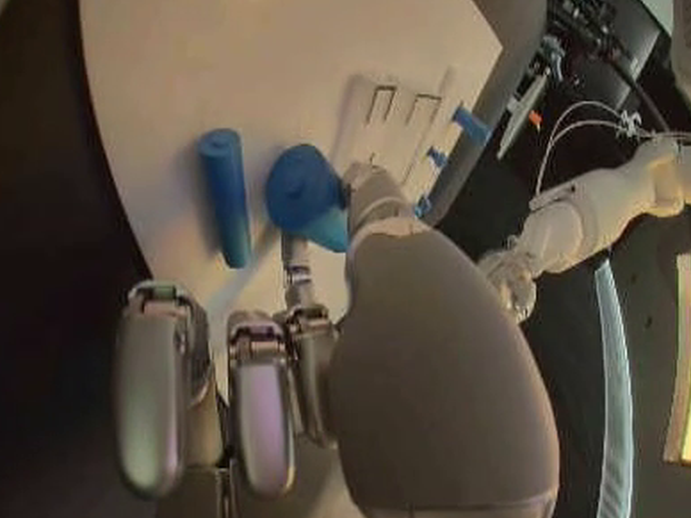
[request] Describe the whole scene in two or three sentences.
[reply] A grey robotic hand reaches over a pale tabletop, with its fingertips at a blue cylindrical object. Another blue cylinder and a white piece with slots and small blue parts are also on the table. A white robot arm and some dark equipment with cables can be seen on the right.
[request] What's the span of the blue cylinder seen at x=223, y=198 along its longest direction (cm)?
[reply] 5.0 cm
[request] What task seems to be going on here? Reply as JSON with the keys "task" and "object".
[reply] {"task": "grasping or handling an object on a table", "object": "blue cylinder"}
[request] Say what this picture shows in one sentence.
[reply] The picture shows a grey robot hand handling a blue object on a light-coloured table, with a white mechanical arm off to the right.
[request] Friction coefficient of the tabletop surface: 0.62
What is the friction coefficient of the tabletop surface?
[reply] It is 0.62.
